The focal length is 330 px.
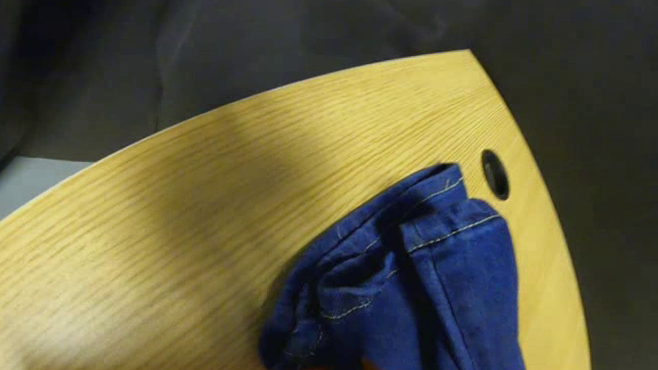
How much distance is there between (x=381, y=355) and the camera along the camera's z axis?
0.457ft

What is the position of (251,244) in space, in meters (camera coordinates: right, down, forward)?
(-0.035, 0.029, 0.141)

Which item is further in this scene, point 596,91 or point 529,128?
point 529,128

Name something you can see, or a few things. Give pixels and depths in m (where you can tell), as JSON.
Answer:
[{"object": "jeans", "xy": [408, 286], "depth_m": 0.166}, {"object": "table", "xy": [104, 266]}]

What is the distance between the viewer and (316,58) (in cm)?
44.7

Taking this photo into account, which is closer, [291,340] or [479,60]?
[291,340]

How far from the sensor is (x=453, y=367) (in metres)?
0.15

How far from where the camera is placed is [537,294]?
0.31 meters

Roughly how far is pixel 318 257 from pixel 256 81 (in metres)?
0.43

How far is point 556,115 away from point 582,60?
10.2 cm

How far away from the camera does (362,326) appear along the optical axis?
13.9 centimetres

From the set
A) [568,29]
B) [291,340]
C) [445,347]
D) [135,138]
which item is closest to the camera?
[291,340]

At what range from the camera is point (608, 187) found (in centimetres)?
33.7

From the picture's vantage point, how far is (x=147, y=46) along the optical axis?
0.37 meters

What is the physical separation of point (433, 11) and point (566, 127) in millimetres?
245

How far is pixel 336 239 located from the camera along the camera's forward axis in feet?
0.52

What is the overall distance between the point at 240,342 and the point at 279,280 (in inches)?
1.46

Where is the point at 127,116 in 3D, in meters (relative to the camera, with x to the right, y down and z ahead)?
(-0.377, -0.161, 0.523)
